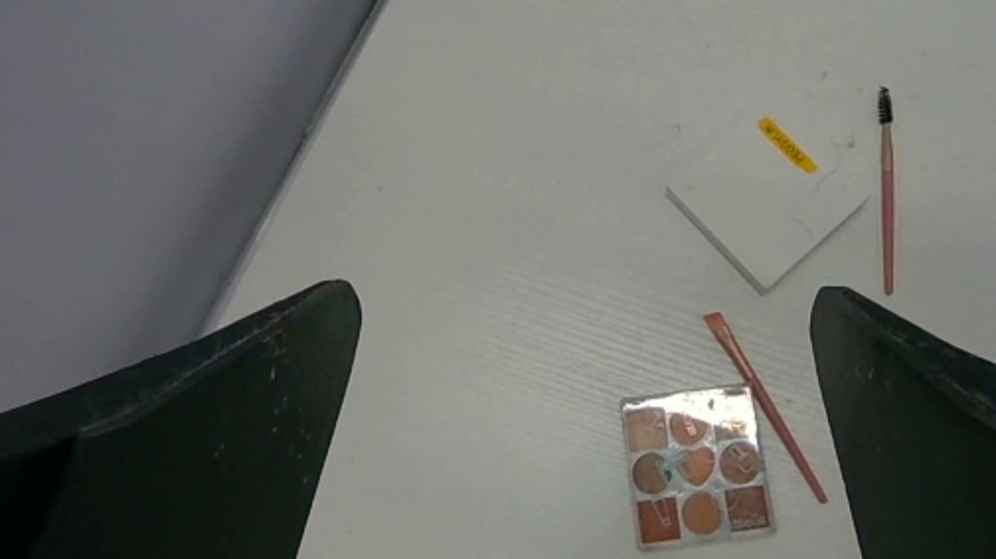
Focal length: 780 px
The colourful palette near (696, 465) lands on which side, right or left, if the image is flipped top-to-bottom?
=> Right.
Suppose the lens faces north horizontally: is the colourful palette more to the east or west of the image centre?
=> East.
